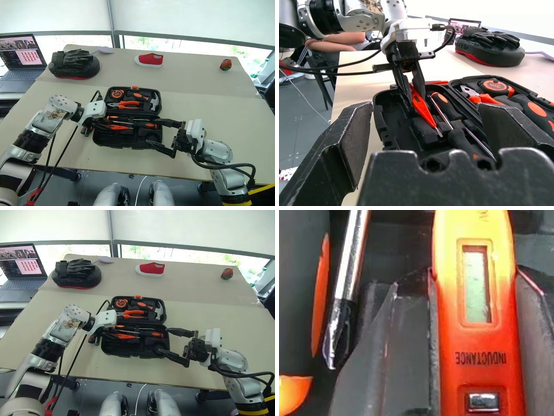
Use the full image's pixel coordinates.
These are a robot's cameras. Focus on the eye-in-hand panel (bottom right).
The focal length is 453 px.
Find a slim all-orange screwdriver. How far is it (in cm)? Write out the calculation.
Location: (470, 305)
Edge pixels: (434, 273), (515, 271)
Size in the image = √((515 − 434)² + (273 − 271)²) = 81 px
Physical size ≈ 1.6 cm
Depth = focal length × physical size ÷ size in the image = 453 × 1.6 ÷ 81 = 8.9 cm
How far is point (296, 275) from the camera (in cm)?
10.5
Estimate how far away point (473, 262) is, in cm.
9.0
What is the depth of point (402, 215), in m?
0.122
